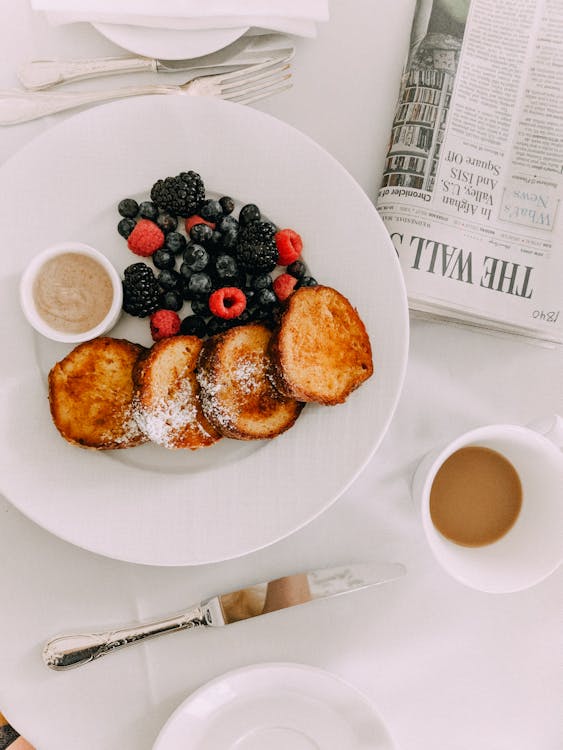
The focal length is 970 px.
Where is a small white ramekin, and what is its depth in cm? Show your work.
Position in the image: (31, 302)
Edge pixels: (22, 274), (120, 313)
Size in pixels = √((120 − 22)² + (313 − 274)²) = 105 px
Physical size ≈ 6.3 cm
Depth = focal length × physical size ÷ size in pixels = 970 × 6.3 ÷ 105 = 58.2 cm
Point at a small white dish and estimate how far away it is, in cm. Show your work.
Position in the image: (168, 39)
Edge pixels: (94, 27), (244, 33)
Size in pixels = √((244 − 94)² + (33 − 27)²) = 150 px
Physical size ≈ 9.4 cm
Depth = focal length × physical size ÷ size in pixels = 970 × 9.4 ÷ 150 = 60.8 cm
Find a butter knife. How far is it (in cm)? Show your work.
Position in the image: (223, 611)
Edge pixels: (43, 659), (403, 566)
Size in pixels = √((403 − 43)² + (659 − 566)²) = 372 px
Physical size ≈ 23.5 cm
Depth = focal length × physical size ÷ size in pixels = 970 × 23.5 ÷ 372 = 61.3 cm
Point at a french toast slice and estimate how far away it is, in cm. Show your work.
Position in the image: (320, 347)
Edge pixels: (317, 286), (322, 403)
Size in pixels = √((322 − 317)² + (403 − 286)²) = 117 px
Physical size ≈ 7.2 cm
Depth = focal length × physical size ÷ size in pixels = 970 × 7.2 ÷ 117 = 59.7 cm
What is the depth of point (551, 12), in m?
0.615
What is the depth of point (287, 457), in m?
0.601
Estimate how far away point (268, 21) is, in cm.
60.6
